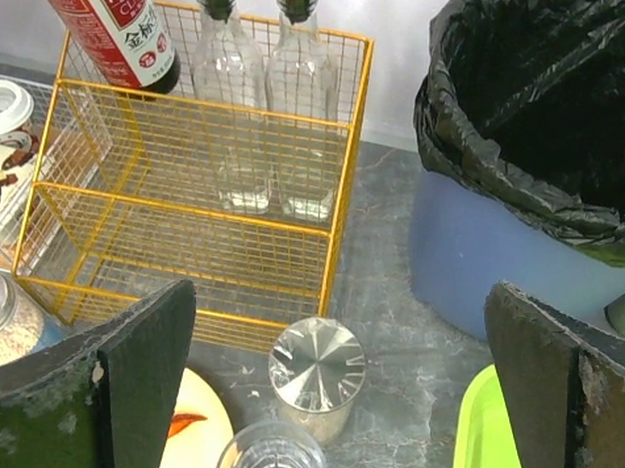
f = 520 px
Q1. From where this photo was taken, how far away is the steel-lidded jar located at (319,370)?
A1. around 0.359 m

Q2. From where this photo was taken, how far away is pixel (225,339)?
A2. around 0.530 m

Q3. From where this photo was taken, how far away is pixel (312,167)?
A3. around 0.483 m

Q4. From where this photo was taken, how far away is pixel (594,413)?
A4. around 0.084 m

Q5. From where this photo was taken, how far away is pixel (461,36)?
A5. around 0.387 m

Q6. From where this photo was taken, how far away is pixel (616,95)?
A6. around 0.447 m

